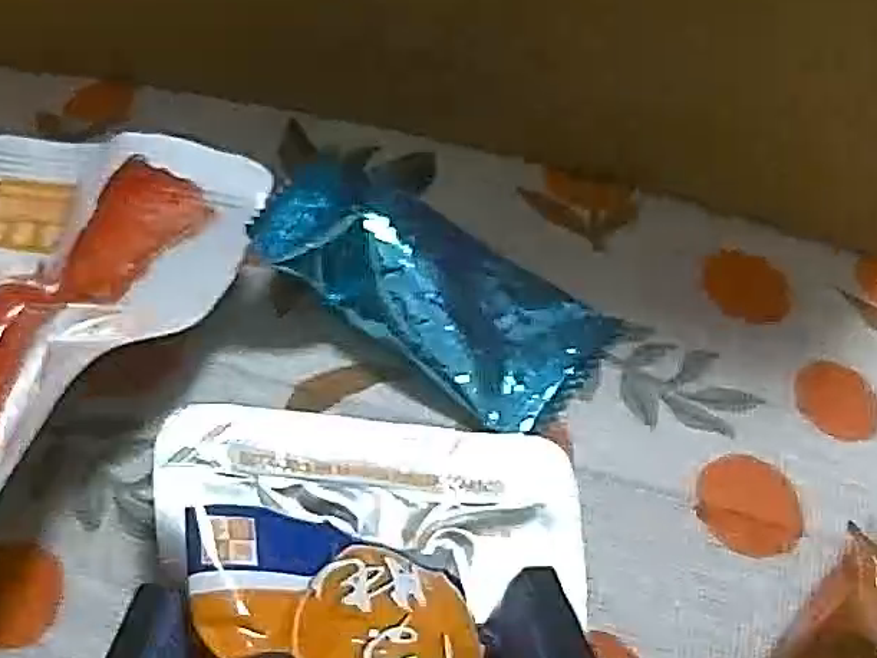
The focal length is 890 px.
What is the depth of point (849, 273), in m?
0.17
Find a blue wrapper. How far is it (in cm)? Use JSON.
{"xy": [487, 326], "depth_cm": 15.5}
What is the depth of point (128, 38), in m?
0.22
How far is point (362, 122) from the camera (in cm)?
20.9
